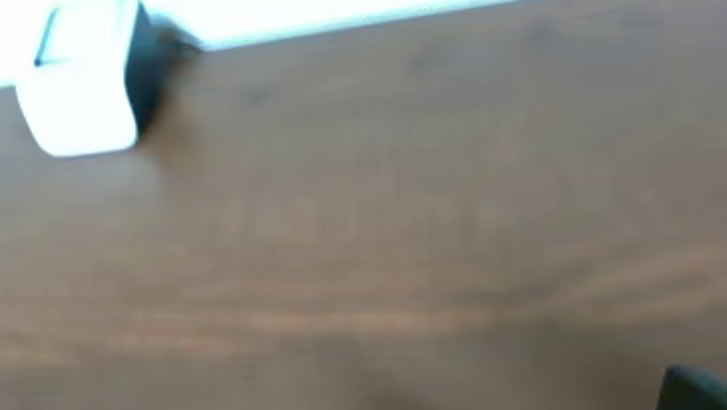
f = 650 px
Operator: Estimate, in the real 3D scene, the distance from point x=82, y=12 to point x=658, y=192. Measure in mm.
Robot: I get 434 mm.
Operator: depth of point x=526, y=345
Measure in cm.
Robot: Roughly 30.8 cm.
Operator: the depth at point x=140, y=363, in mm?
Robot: Looks like 330 mm.
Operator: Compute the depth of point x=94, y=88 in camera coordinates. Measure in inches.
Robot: The camera is 18.2 in from point x=94, y=88.
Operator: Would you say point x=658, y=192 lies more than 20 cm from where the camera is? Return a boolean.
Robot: true
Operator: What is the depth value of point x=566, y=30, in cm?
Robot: Roughly 51.8 cm from the viewpoint.
